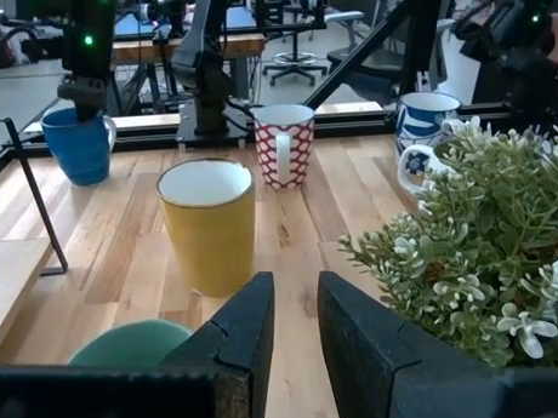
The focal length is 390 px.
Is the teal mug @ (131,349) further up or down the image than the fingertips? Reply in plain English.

The teal mug @ (131,349) is further down in the image.

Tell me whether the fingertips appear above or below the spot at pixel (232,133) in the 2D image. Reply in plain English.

The fingertips appear below the spot at pixel (232,133) in the 2D image.

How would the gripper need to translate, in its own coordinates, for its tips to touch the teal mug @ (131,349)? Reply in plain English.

98 mm to the left, 111 mm down and 117 mm forward in the gripper frame.

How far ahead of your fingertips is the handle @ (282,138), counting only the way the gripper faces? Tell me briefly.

418 mm in the pointing direction.

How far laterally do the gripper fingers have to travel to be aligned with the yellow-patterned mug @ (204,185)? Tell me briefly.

Approximately 70 mm to the left.

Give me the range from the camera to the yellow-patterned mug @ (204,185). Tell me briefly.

Roughly 384 mm.

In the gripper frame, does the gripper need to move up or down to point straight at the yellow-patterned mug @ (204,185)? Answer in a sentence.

In the end effector's frame, the vertical direction toward the yellow-patterned mug @ (204,185) is down.

